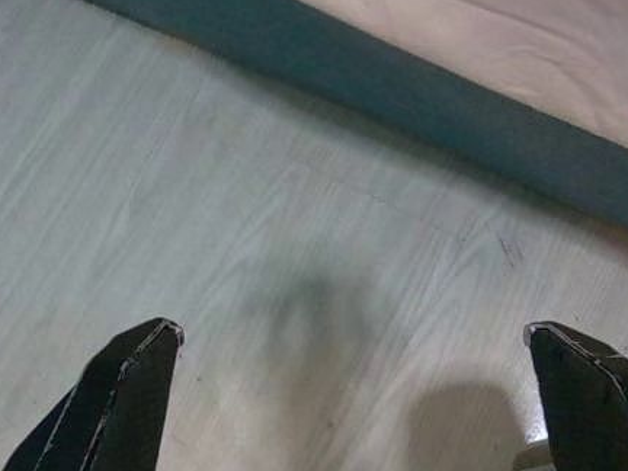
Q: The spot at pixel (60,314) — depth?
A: Approx. 541 mm.
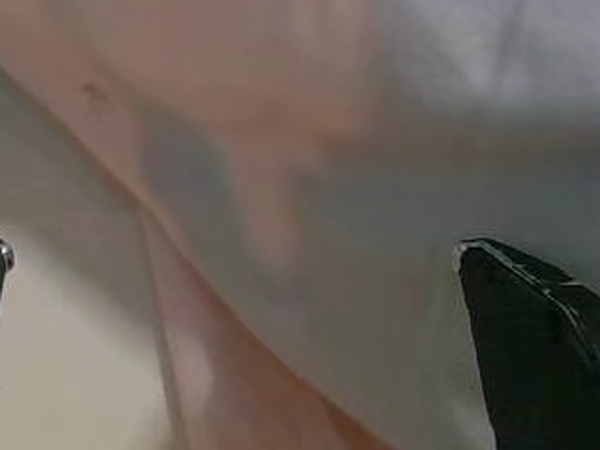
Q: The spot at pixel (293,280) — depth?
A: Approx. 140 mm.
